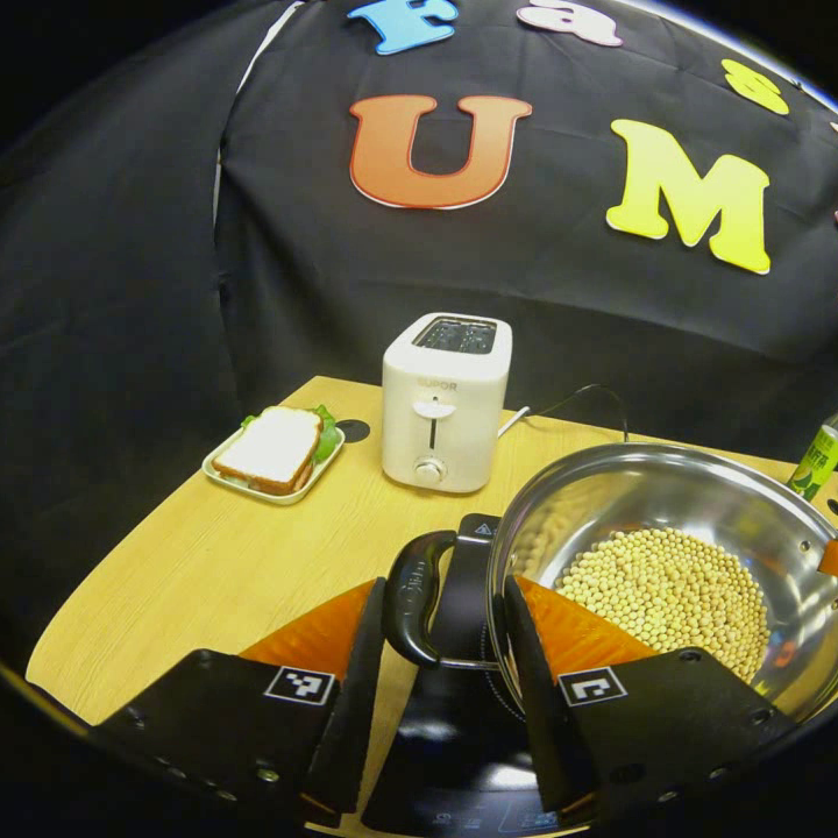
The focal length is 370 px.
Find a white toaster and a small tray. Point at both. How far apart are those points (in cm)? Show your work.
White toaster: at (447, 359), depth ≈ 33.2 cm
Small tray: at (235, 484), depth ≈ 33.3 cm
Offset across the image ≈ 26.1 cm
Depth offset = 33.3 - 33.2 = 0.1 cm
Total distance = √(offset across the image² + depth offset²) = √(26.1² + 0.1²) = 26.1 cm
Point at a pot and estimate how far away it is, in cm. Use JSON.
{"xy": [629, 487], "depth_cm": 24.1}
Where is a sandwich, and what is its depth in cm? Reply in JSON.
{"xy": [271, 457], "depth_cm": 35.1}
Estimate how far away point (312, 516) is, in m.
0.334
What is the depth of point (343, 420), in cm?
52.0
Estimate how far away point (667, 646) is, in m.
0.156
